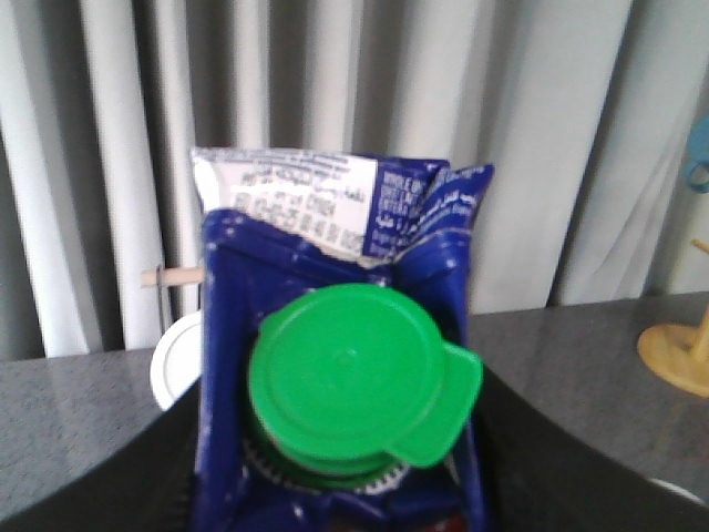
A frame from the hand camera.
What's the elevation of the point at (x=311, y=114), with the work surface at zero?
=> 0.276 m
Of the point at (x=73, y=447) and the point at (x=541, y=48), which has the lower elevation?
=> the point at (x=73, y=447)
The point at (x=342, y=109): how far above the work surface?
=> 0.285 m
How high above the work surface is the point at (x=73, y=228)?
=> 0.160 m
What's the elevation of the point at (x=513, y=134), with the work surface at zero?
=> 0.247 m
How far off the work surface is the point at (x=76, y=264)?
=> 0.119 m
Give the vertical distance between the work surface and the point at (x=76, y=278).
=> 0.104 m
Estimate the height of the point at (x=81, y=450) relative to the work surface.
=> 0.000 m
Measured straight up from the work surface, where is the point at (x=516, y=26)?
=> 0.364 m
